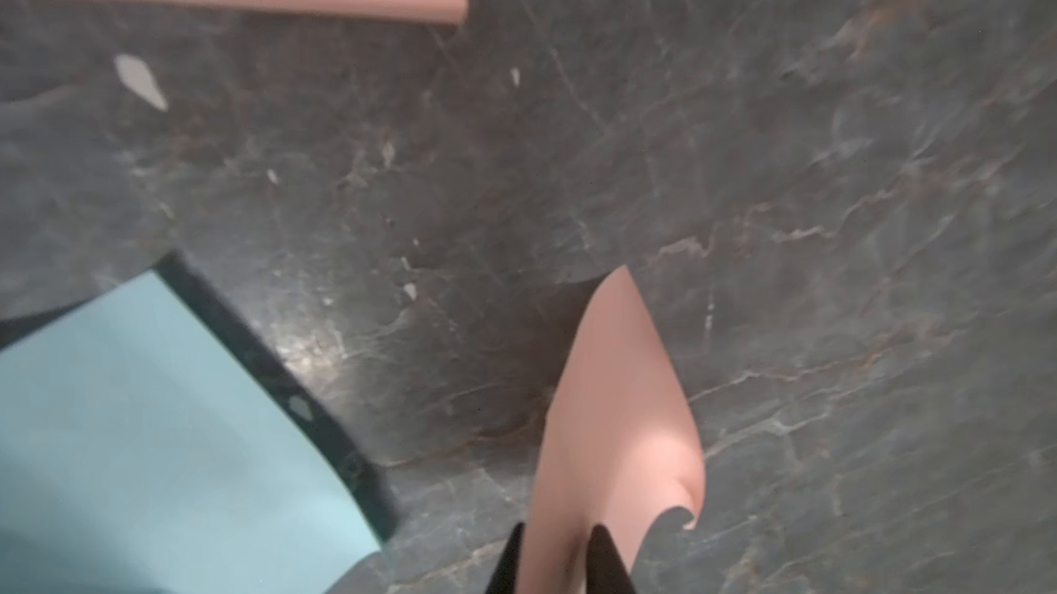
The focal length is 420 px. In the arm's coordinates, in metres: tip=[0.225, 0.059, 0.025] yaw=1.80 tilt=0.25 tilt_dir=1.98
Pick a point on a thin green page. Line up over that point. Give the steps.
Thin green page: at (178, 523)
Going straight down, the gripper lands at: (568, 543)
Offset right in the image ≈ -0.076 m
Offset up in the image ≈ 0.015 m
Image right, in the arm's axes = (cos(yaw), sin(yaw)) = (cos(1.80), sin(1.80)) = (-0.227, 0.974)
Image up, in the arm's axes = (-sin(yaw), cos(yaw)) = (-0.974, -0.227)
Move = offset right × image right + offset up × image up = -0.076 × (-0.227, 0.974) + 0.015 × (-0.974, -0.227) = (0.003, -0.077) m
New position = tip + move = (0.225, 0.059) + (0.003, -0.077) = (0.228, -0.018) m
Length of the move = √(0.003² + (-0.077)²) = 0.077 m
Already lined up (within 0.02 m)? 0.077 ≥ 0.02, so no
